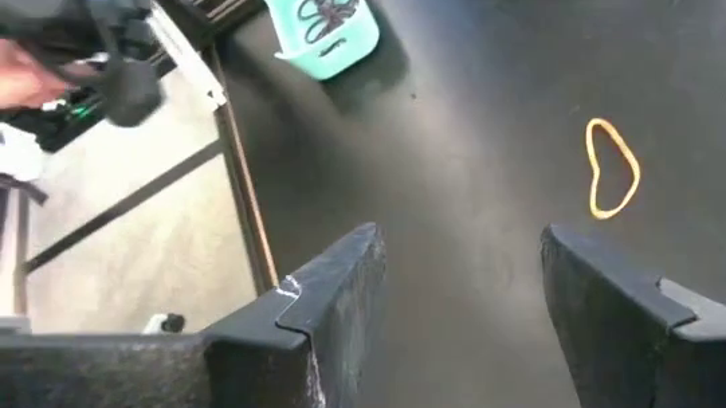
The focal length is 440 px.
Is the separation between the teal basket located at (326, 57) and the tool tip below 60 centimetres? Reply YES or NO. YES
